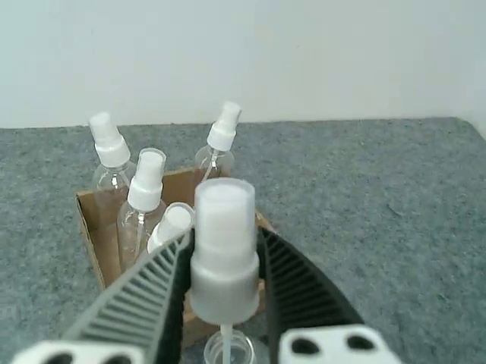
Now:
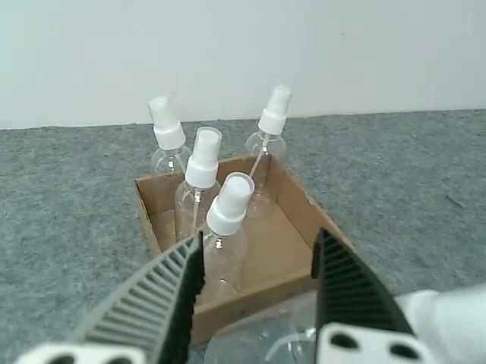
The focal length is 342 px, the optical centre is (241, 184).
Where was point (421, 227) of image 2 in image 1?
[363, 237]
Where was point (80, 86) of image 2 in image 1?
[18, 85]
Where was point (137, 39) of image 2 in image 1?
[82, 37]
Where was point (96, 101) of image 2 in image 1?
[36, 100]
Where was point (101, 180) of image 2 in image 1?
[41, 189]
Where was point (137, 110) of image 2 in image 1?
[83, 111]
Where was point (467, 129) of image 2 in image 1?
[410, 137]
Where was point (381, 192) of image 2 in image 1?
[329, 202]
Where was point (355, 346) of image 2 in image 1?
on the gripper
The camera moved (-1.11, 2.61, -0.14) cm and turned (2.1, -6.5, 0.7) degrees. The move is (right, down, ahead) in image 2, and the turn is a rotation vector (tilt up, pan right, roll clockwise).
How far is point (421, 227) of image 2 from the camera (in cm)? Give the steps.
In image 1: (363, 237)
Lens distortion: small
With the camera's turn undone = (363, 237) rotated by (-2.1, 6.5, -0.7) degrees = (411, 251)
Shift in y = 251 − 227 = 24 px
Pixels from centre = 251 − 184 = 67 px
Depth = (focal length × move down − pixels from centre × move ahead) ÷ shift = (342 × 2.61 − 67 × (-0.14)) ÷ 24 = (892.62 − (-9.38)) ÷ 24 = 902 ÷ 24 = 37.6 cm
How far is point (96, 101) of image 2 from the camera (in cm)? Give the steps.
In image 1: (36, 100)
Lens distortion: small
With the camera's turn undone = (36, 100) rotated by (-2.1, 6.5, -0.7) degrees = (86, 120)
Shift in y = 120 − 101 = 19 px
Pixels from centre = 120 − 184 = -64 px
Depth = (focal length × move down − pixels from centre × move ahead) ÷ shift = (342 × 2.61 − (-64) × (-0.14)) ÷ 19 = (892.62 − 8.96) ÷ 19 = 883.66 ÷ 19 = 46.5 cm
